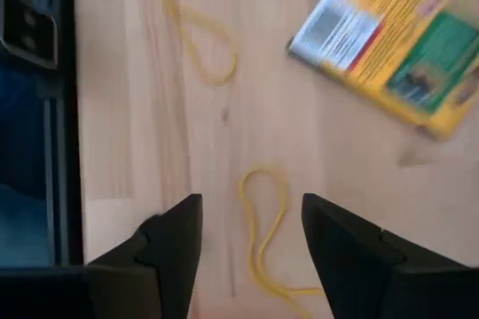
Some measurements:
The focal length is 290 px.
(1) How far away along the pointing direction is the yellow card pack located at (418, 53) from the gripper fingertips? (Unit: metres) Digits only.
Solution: 0.092
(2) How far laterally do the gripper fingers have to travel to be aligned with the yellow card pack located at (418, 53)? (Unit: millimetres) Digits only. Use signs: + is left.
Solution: -106
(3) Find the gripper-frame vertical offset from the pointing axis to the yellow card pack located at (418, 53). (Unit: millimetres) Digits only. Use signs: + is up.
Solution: 54
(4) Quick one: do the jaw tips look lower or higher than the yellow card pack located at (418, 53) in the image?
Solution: lower
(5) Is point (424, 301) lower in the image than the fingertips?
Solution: yes
